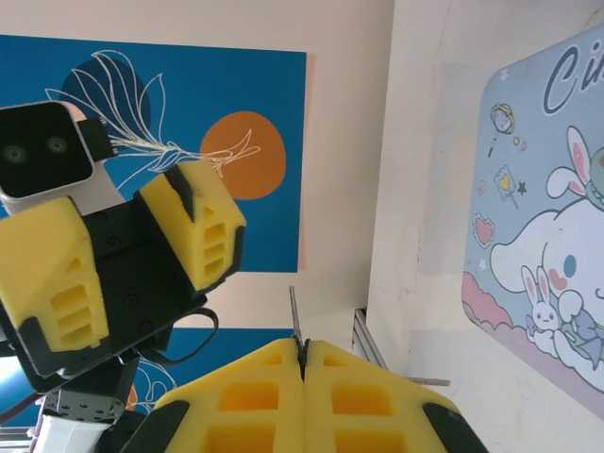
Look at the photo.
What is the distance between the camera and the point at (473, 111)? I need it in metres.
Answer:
0.340 m
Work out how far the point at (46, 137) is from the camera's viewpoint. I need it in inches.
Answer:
7.2 in
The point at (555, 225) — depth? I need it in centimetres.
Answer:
14.0 cm
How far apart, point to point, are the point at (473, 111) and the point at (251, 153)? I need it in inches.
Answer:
17.1 in
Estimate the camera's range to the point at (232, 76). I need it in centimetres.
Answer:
66.4 cm
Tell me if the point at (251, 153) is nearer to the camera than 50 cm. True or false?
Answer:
false
